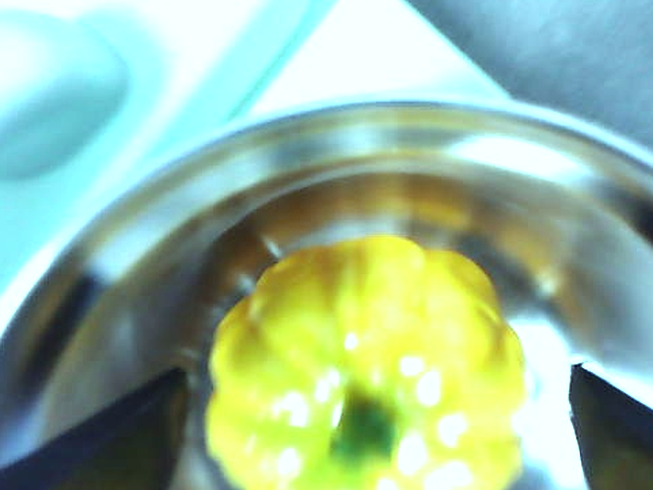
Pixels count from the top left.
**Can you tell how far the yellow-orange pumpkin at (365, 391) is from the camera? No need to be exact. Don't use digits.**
thirteen centimetres

